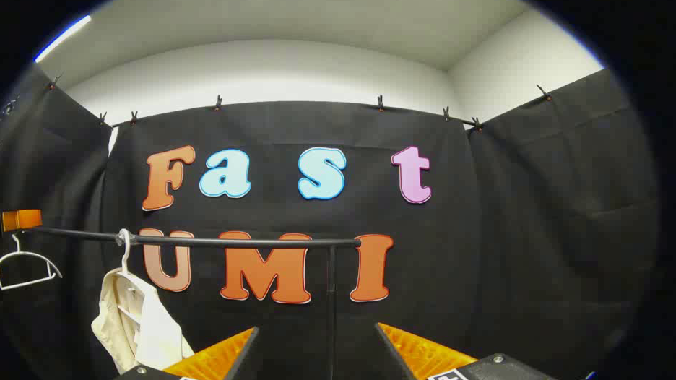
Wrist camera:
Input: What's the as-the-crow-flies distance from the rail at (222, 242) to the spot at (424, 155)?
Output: About 102.6 cm.
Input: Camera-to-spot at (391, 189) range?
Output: Depth: 101.8 cm.
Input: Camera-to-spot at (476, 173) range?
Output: 113.7 cm.
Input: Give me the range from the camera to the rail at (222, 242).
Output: I'd estimate 37.3 cm.
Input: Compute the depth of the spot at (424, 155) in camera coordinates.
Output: Looks like 110.8 cm.
